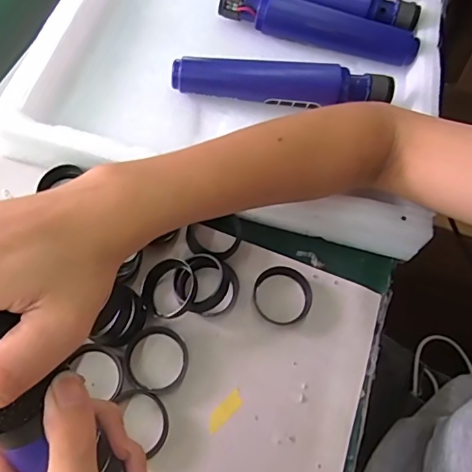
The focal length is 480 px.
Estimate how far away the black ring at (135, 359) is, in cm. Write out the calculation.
Opposite edges: (157, 325), (157, 396)
Actual size ≈ 5.0 cm
Size in pixels = 396 - 325 = 71 px
Distance = focal length * actual size / size in pixels = 480 * 5.0 / 71 = 33.8 cm
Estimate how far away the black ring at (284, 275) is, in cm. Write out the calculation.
Opposite edges: (251, 296), (313, 296)
Actual size ≈ 4.6 cm
Size in pixels = 313 - 251 = 62 px
Distance = focal length * actual size / size in pixels = 480 * 4.6 / 62 = 35.6 cm
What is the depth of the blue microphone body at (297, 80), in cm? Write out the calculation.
Opposite edges: (170, 78), (393, 90)
Actual size ≈ 19.5 cm
Size in pixels = sqrt((393 - 170)^2 + (90 - 78)^2) = 223 px
Distance = focal length * actual size / size in pixels = 480 * 19.5 / 223 = 42.0 cm
